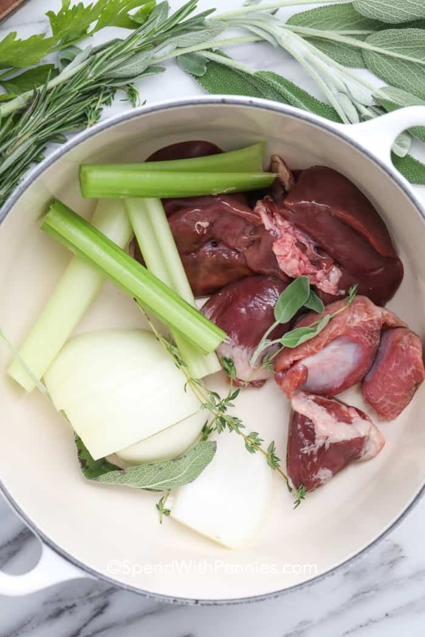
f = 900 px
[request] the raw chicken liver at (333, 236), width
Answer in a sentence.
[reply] The physical width of the raw chicken liver at (333, 236) comes out to 55 mm.
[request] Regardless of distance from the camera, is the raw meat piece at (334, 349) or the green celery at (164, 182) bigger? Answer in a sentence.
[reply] When sizing up the raw meat piece at (334, 349) and the green celery at (164, 182), the larger one is the green celery.
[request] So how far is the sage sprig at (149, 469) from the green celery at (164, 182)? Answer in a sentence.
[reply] The green celery at (164, 182) lies at a distance from the sage sprig at (149, 469) of about 149 mm.
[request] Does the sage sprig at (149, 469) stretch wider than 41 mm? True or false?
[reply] False.
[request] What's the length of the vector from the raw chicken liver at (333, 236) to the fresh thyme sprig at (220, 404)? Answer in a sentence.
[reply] distance from the raw chicken liver at (333, 236) to the fresh thyme sprig at (220, 404) is roughly 106 mm
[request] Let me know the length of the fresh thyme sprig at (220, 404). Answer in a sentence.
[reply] Physically, the fresh thyme sprig at (220, 404) is about 131 mm in length.
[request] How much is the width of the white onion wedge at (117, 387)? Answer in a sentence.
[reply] For the white onion wedge at (117, 387), the width is 70 mm.
